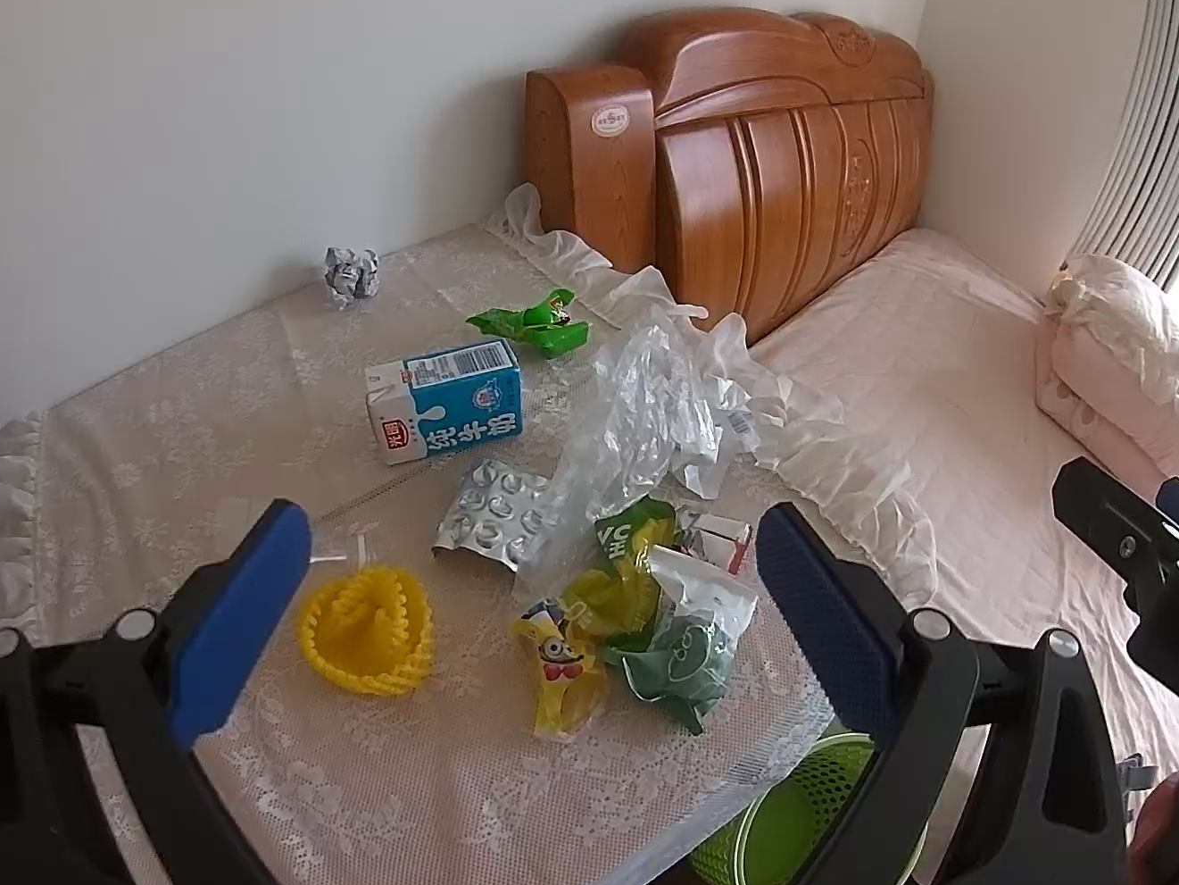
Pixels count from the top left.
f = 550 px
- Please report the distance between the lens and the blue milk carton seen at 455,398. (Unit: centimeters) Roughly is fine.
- about 37 cm
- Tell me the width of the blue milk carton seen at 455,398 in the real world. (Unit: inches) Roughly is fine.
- about 3 in
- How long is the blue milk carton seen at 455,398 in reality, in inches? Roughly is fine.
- about 4 in
